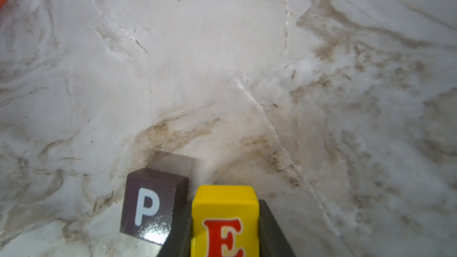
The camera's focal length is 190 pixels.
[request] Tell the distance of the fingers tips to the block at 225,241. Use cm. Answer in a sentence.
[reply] The gap between the jaw tips and the block at 225,241 is about 1.8 centimeters.
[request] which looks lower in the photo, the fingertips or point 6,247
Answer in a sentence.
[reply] In the photo, point 6,247 appears lower than the fingertips.
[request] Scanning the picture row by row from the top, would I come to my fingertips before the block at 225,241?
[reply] Yes.
